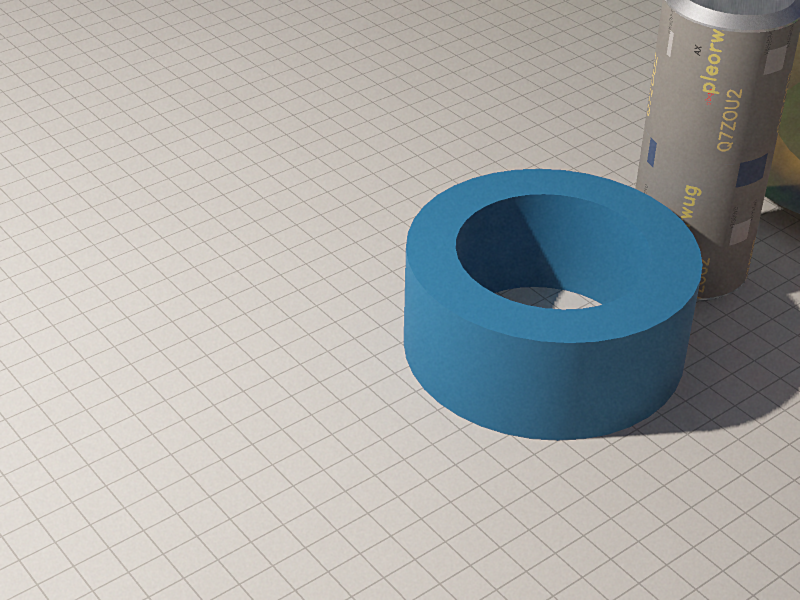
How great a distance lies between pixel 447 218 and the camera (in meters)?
0.56

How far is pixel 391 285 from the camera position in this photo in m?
0.60

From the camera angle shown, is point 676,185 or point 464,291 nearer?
point 464,291

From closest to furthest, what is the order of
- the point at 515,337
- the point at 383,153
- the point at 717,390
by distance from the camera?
the point at 515,337, the point at 717,390, the point at 383,153

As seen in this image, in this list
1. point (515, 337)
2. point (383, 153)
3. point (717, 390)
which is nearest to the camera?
point (515, 337)

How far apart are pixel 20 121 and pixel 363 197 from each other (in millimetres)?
185

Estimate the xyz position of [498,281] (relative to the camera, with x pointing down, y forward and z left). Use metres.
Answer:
(-0.008, 0.597, -0.042)

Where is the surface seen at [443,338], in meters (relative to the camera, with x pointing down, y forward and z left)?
(0.014, 0.523, -0.016)

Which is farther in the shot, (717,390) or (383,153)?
(383,153)

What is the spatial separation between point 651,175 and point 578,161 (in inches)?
4.54

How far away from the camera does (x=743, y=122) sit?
53.9 cm

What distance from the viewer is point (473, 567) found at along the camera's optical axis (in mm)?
479

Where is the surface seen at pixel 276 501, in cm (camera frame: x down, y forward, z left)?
(7.2, 50.2, 4.4)

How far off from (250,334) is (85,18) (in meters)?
0.30

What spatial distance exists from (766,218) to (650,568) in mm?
228

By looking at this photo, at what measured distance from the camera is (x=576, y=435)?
0.53 m

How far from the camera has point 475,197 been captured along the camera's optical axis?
0.57 metres

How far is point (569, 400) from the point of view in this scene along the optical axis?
0.52 m

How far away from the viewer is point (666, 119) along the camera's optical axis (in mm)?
551

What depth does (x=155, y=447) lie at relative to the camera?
1.713ft

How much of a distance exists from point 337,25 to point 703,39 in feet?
1.03

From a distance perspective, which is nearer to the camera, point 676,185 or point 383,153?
point 676,185

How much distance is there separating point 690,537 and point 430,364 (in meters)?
0.12
